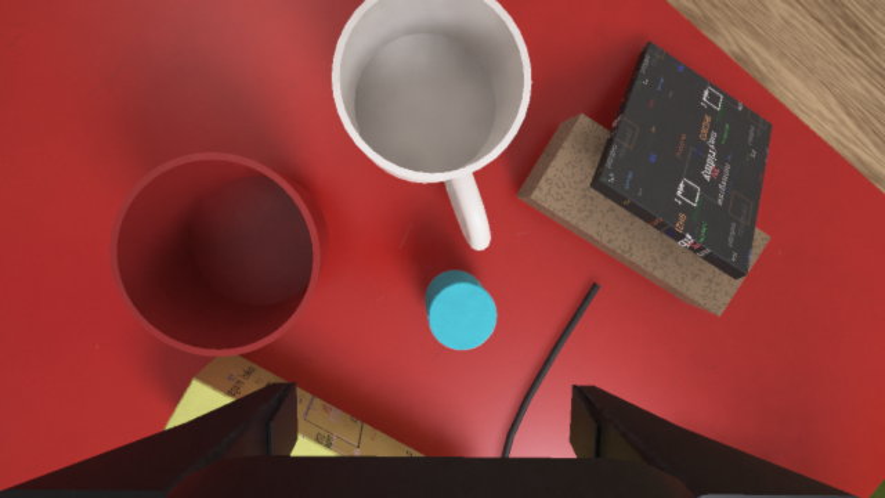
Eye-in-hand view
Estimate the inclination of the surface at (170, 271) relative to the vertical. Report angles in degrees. 5
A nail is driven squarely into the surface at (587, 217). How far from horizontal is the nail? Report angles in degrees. 90
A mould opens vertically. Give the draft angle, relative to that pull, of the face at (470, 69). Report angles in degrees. 90
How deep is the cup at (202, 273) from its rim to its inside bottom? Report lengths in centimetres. 6.9
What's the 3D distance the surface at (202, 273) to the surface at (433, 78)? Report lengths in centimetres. 16.2
